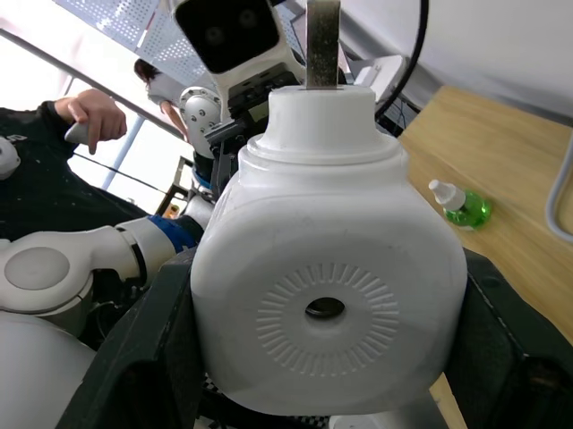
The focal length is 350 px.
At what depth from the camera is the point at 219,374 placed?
0.080 metres

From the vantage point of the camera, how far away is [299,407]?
0.274 feet

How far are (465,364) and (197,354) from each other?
0.058 m

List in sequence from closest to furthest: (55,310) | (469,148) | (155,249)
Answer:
(55,310) → (155,249) → (469,148)

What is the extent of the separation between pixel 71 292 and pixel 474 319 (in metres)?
0.264

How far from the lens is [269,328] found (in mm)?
75

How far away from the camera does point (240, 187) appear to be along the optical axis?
7.7 centimetres

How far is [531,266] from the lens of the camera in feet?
1.096

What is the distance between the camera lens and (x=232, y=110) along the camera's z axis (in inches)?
7.33

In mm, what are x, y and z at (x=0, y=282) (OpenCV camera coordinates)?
(-194, 45, 235)

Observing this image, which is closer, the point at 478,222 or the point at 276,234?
the point at 276,234

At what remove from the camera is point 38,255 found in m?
0.253

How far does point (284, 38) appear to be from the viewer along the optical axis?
0.562ft

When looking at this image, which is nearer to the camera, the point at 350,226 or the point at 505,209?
the point at 350,226

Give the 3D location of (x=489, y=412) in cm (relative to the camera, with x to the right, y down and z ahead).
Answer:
(3.8, 3.7, 6.6)

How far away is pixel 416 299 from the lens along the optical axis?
0.233 feet

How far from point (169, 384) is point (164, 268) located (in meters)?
0.027

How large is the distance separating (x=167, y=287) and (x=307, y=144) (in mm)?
41

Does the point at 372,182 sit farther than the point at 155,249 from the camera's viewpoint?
No

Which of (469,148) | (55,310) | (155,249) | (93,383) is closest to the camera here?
(93,383)

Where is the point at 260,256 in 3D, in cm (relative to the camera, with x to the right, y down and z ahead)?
(-0.5, 0.8, 6.6)

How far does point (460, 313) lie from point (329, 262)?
33 mm

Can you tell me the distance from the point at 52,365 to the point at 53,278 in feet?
0.228
